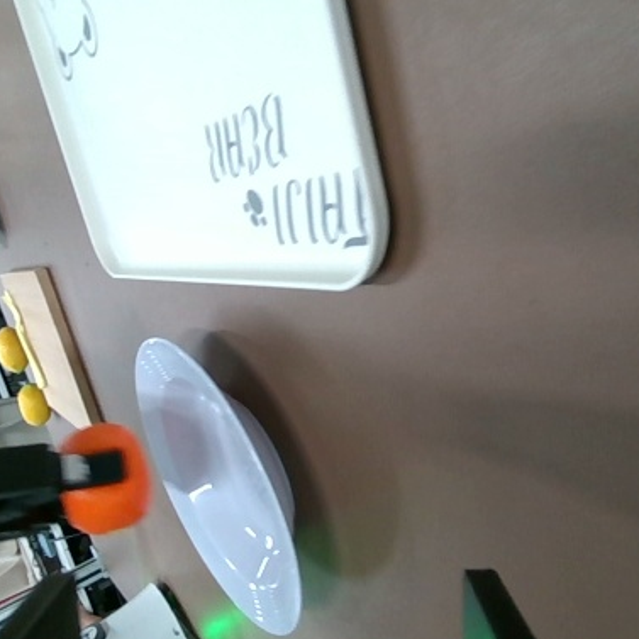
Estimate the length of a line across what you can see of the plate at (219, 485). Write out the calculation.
Actual span ≈ 20.3 cm
Opposite edges: (154, 338), (298, 625)
Span in the image = √((298 − 154)² + (625 − 338)²) = 321 px
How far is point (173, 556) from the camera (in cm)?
79.9
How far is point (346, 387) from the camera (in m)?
0.325
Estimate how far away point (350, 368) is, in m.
0.315
